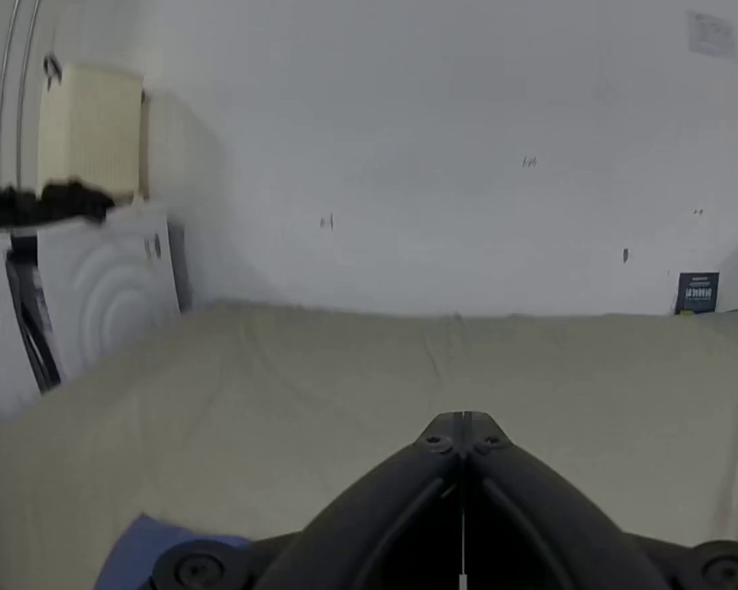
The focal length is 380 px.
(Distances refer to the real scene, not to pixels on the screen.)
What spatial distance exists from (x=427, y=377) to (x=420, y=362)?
0.229 ft

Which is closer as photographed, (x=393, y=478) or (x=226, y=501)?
(x=393, y=478)

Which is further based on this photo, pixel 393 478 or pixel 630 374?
pixel 630 374

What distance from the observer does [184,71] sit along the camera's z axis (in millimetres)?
1225

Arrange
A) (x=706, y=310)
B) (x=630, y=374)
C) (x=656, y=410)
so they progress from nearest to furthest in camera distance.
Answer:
(x=656, y=410), (x=630, y=374), (x=706, y=310)

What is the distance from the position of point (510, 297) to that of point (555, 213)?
0.303 m

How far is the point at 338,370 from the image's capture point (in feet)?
2.703

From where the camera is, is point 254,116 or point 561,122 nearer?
point 561,122

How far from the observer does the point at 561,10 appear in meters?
0.824

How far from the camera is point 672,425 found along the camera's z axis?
1.599 ft

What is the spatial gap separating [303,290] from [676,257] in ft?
4.198

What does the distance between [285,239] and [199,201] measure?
0.399 m

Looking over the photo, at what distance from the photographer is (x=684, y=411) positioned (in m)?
0.511

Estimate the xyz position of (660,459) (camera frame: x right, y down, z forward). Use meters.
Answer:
(0.422, 0.274, 0.429)

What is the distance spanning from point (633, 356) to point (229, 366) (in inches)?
36.95

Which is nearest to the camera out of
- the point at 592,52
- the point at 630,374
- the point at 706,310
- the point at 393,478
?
the point at 393,478

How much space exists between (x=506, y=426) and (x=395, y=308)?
0.704 m

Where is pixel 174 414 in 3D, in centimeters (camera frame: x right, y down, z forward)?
(-38.0, 23.0, 66.5)

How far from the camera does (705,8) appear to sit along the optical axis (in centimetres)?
64.3

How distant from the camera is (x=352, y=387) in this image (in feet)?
2.482

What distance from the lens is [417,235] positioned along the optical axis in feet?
3.824

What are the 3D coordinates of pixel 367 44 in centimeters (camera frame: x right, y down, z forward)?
(-4.2, -77.5, 102.7)

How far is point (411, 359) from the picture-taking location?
86.1cm
